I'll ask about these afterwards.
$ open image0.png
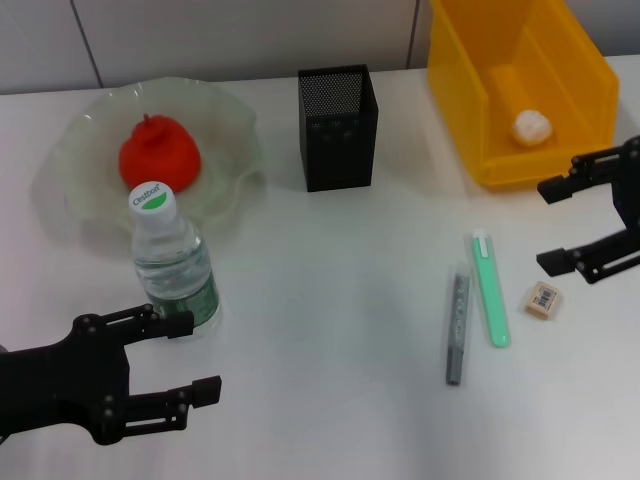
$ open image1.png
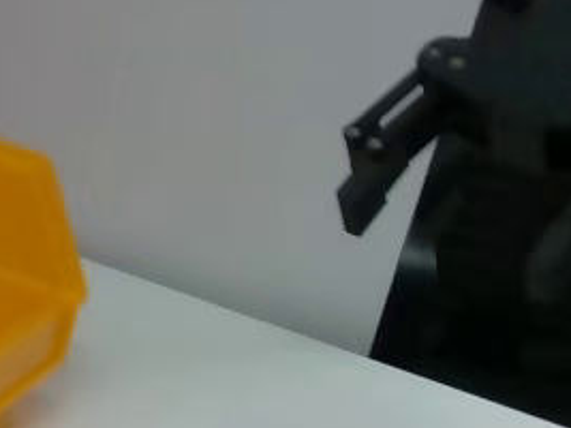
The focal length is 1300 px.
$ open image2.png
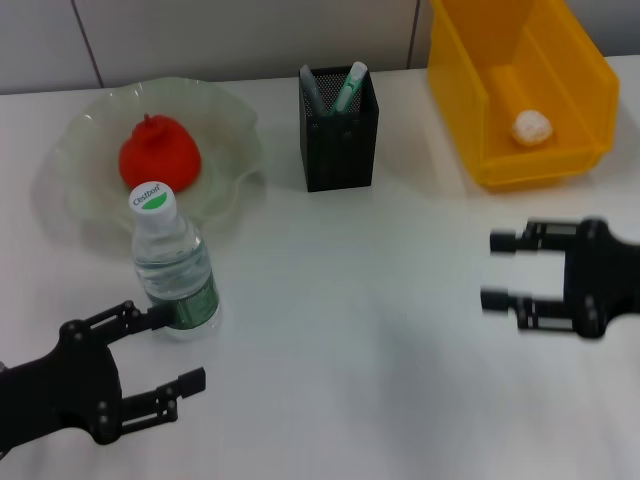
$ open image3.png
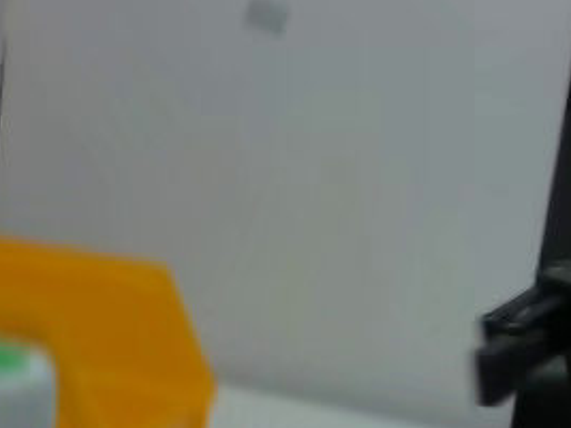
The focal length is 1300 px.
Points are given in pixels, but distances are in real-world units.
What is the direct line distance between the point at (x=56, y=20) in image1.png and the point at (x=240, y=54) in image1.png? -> Roughly 13.1 cm.
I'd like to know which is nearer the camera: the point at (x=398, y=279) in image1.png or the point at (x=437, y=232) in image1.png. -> The point at (x=398, y=279) in image1.png.
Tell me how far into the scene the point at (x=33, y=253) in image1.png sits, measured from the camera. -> Roughly 61.5 cm.
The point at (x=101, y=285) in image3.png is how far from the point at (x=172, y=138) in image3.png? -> Roughly 30.2 cm.
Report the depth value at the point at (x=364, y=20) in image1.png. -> Roughly 84.9 cm.
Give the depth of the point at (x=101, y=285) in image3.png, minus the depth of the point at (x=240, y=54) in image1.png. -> -22.7 cm.
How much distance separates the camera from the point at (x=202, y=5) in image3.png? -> Roughly 91.2 cm.
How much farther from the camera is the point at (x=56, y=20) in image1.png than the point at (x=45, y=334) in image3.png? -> 37.6 cm.
